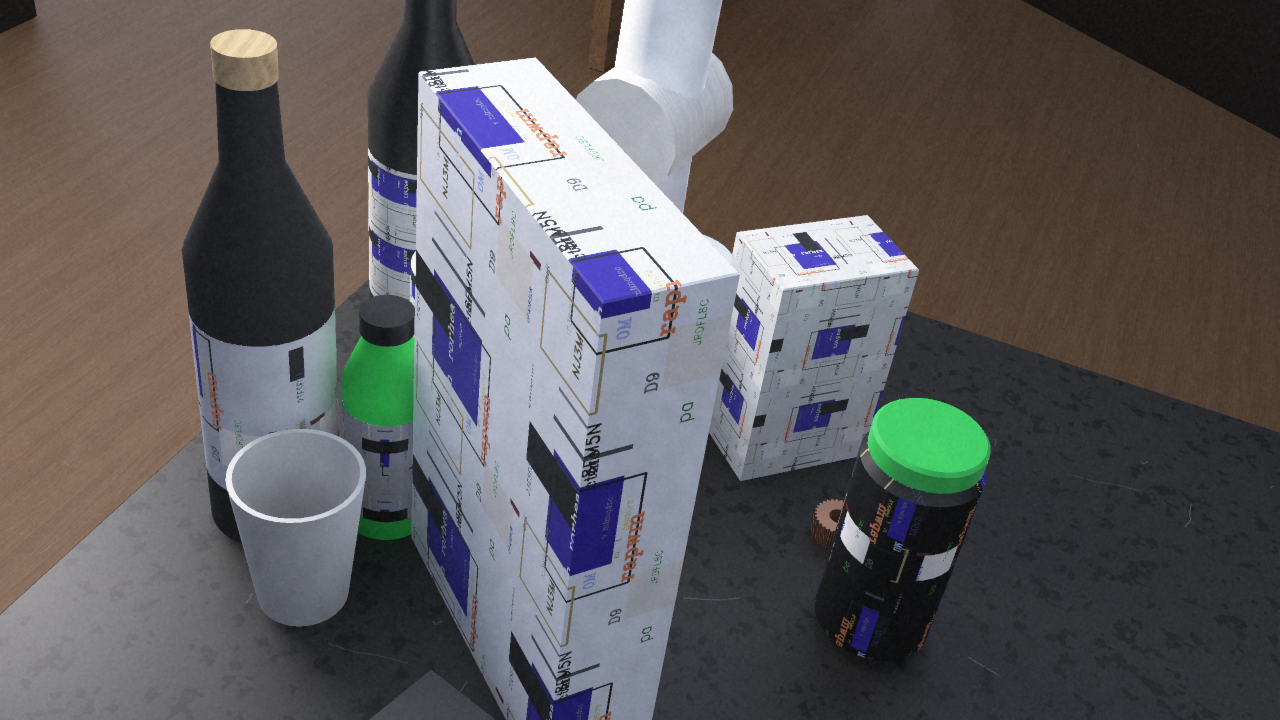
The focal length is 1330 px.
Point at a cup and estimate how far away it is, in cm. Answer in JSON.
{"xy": [298, 549], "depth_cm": 69.0}
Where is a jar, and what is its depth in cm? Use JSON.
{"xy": [901, 527], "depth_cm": 69.7}
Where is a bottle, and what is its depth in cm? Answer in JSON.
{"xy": [382, 413], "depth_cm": 73.5}
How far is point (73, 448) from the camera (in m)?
1.704
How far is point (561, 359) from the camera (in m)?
0.533
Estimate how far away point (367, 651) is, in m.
0.730
